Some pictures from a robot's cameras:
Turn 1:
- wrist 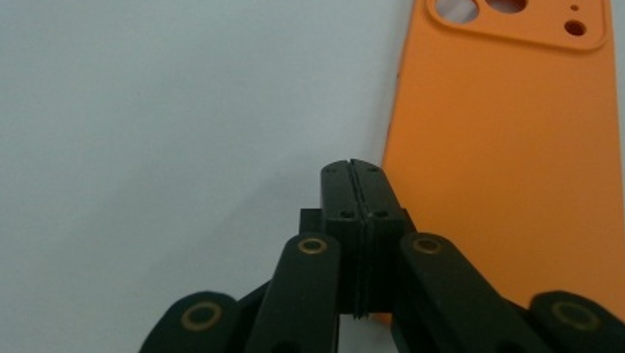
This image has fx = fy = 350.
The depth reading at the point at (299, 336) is 50 mm.
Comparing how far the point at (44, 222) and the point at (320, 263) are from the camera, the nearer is the point at (320, 263).
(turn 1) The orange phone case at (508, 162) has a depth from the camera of 118 mm.
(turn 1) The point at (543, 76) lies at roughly 127 mm from the camera.
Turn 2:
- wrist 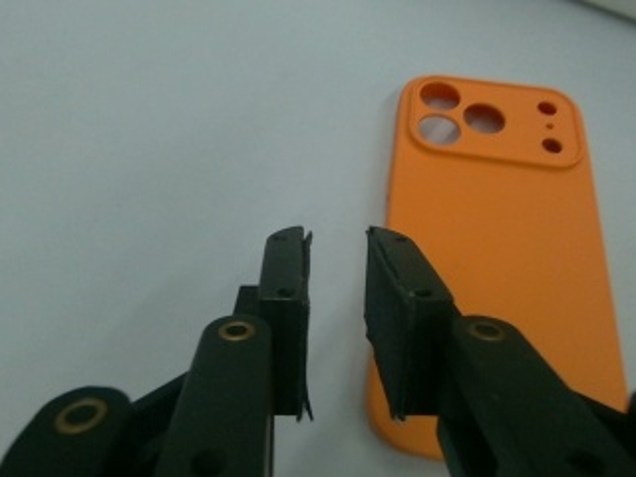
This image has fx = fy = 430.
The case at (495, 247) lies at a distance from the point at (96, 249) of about 148 mm.
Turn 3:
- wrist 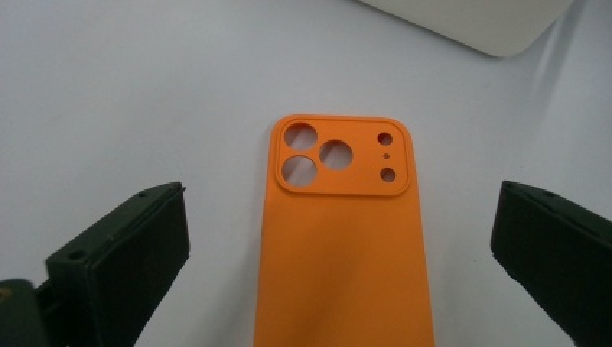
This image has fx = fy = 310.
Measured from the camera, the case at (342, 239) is 145 mm away.
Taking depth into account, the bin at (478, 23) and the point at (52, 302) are 221 mm apart.
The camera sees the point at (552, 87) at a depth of 193 mm.
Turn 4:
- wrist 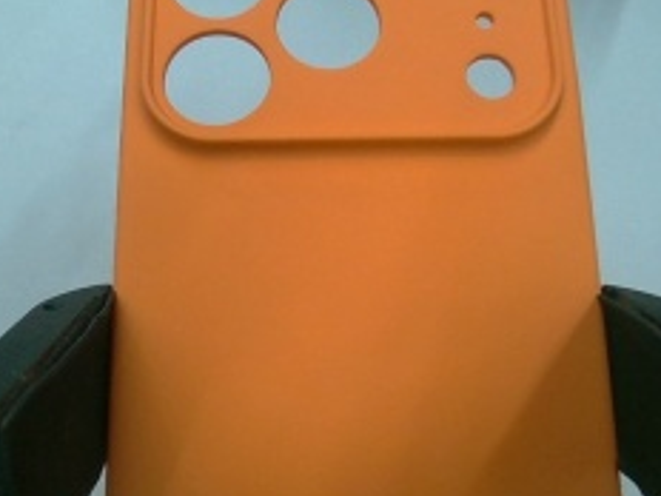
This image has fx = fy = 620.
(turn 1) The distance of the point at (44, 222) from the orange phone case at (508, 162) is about 163 mm.
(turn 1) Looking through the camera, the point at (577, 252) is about 95 mm away.
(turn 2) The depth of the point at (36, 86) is 201 mm.
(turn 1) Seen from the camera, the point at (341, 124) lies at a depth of 132 mm.
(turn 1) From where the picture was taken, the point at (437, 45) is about 132 mm away.
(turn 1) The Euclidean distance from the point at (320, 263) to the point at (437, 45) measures 105 mm.
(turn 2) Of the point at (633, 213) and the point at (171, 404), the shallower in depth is the point at (171, 404).
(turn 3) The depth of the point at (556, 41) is 207 mm.
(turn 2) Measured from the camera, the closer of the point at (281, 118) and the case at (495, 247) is the case at (495, 247).
